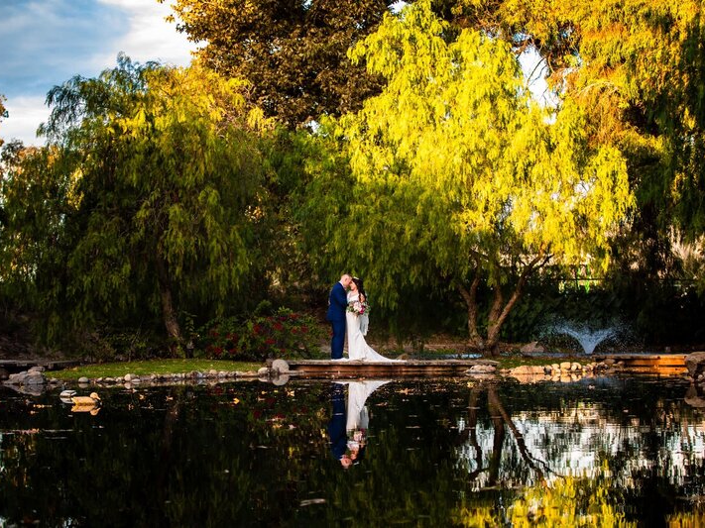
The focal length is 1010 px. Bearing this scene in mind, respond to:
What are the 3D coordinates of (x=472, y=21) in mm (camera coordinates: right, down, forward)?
(4198, -8501, 35362)

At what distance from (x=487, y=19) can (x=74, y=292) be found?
18.3 meters

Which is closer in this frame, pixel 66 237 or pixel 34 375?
pixel 34 375

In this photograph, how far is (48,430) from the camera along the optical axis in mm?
10909

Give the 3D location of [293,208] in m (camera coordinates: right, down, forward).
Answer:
(-1.70, -1.62, 29.36)

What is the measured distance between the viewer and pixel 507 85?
2536 cm

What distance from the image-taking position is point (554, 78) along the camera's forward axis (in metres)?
28.7

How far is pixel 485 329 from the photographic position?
3318 cm

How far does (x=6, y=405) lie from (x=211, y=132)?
1078 cm

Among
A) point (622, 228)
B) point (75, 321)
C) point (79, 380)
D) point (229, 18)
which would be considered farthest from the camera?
point (229, 18)

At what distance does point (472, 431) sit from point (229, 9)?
2819 centimetres

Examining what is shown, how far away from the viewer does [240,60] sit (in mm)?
35645

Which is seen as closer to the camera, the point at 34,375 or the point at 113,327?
the point at 34,375

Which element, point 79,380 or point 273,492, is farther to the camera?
point 79,380

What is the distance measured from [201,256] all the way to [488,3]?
16407mm

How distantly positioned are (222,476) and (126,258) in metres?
16.1

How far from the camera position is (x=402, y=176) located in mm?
26016

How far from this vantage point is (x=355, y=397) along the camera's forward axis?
49.1ft

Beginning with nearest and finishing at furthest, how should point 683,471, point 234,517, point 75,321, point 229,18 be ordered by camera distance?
point 234,517
point 683,471
point 75,321
point 229,18

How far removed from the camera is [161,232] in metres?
23.6

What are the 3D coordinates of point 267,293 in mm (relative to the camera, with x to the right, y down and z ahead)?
(-2364, 825, 27944)

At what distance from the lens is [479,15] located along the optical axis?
115 feet

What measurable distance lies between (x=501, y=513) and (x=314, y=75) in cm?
3099
